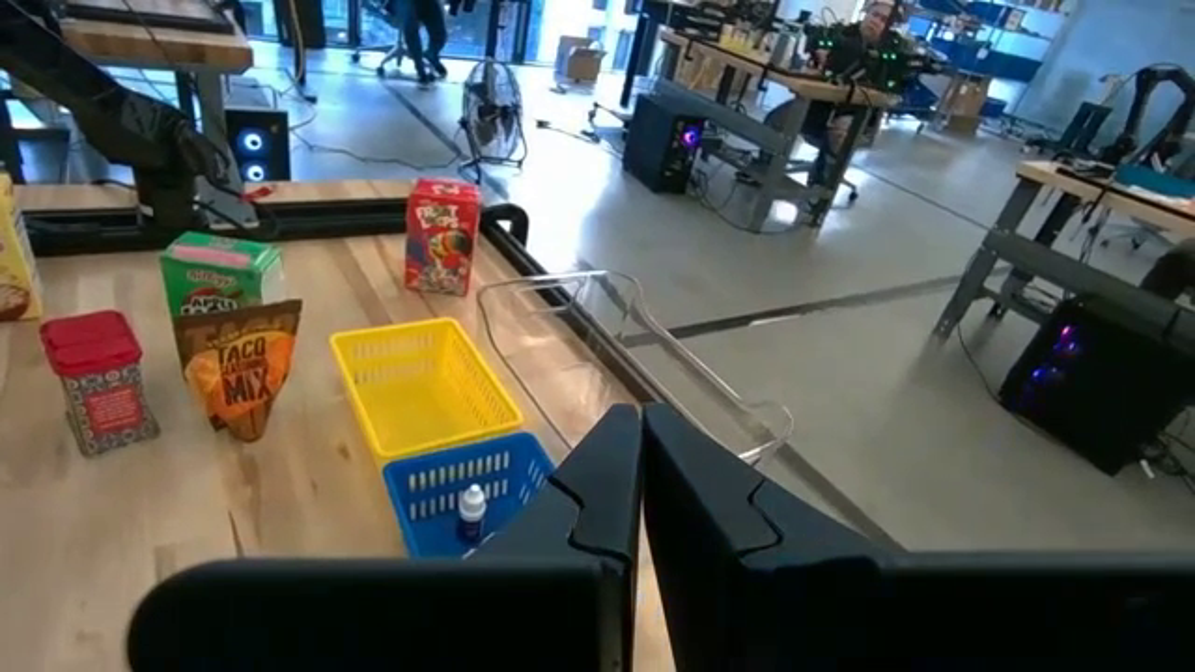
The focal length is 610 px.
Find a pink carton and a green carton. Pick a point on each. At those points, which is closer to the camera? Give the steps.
Pink carton: pixel (443, 236), depth ≈ 66.3 cm
Green carton: pixel (221, 277), depth ≈ 45.8 cm
Compare the depths: 45.8 < 66.3
Answer: green carton
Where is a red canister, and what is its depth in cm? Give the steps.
Location: (94, 374)
Edge pixels: (82, 314), (121, 445)
Size in the image = sqrt((121 - 82)^2 + (445 - 314)^2) = 137 px
True size ≈ 9.6 cm
Distance = focal length * true size / size in the image = 610 * 9.6 / 137 = 42.7 cm
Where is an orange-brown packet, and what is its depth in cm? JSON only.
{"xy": [238, 364], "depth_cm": 44.6}
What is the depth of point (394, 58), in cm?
453.3
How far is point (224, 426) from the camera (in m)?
0.47
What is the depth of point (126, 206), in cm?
69.1
